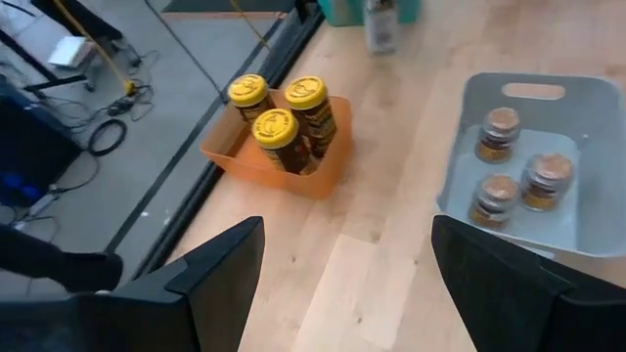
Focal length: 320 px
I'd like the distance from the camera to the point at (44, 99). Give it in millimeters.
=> 2565mm
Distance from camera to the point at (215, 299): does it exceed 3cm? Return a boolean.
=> true
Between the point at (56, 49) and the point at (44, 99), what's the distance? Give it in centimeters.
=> 42.7cm
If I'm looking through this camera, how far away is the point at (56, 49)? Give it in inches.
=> 102.1in
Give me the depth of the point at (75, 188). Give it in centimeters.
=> 189.2cm
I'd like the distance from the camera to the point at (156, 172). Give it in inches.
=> 70.0in
